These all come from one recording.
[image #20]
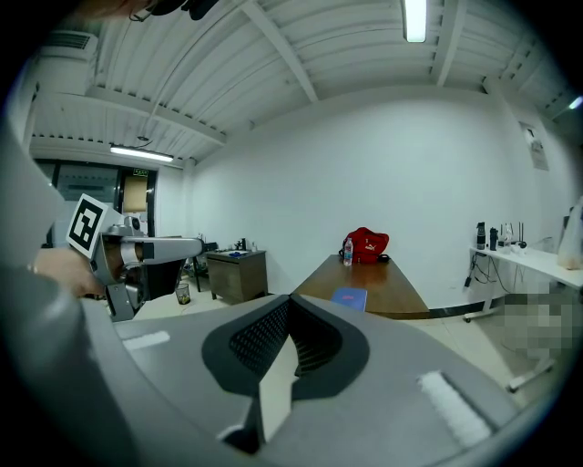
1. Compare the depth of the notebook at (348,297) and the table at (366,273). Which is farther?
the table
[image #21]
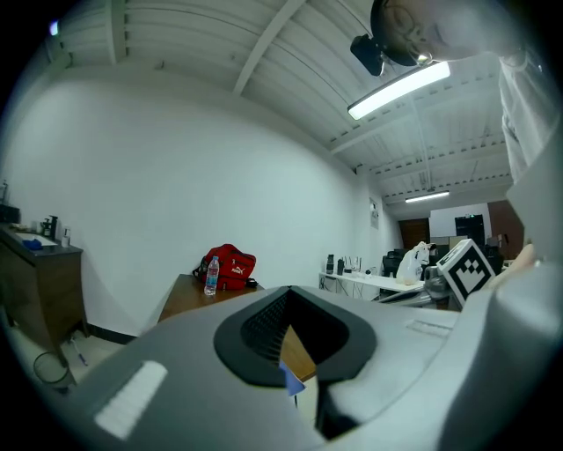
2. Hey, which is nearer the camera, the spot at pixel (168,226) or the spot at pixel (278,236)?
the spot at pixel (168,226)
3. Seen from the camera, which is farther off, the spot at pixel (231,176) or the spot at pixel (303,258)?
the spot at pixel (303,258)
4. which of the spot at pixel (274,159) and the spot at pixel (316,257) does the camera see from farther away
the spot at pixel (316,257)
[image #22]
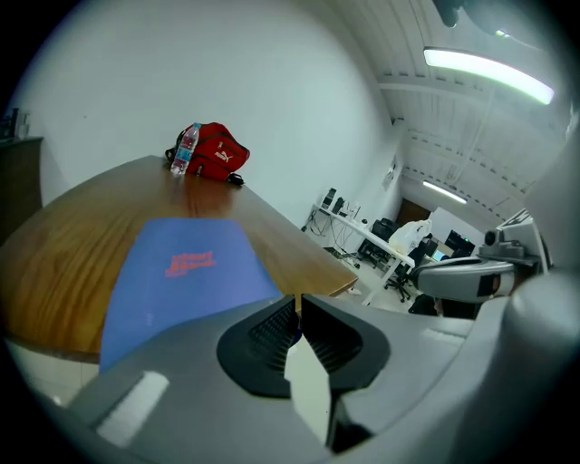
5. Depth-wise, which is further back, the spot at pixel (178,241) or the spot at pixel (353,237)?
the spot at pixel (353,237)
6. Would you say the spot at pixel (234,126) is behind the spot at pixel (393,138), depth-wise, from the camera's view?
nope
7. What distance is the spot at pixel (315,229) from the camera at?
1.69 m
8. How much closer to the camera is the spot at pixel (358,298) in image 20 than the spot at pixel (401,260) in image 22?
0.49 m
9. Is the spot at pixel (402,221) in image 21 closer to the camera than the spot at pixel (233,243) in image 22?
nope
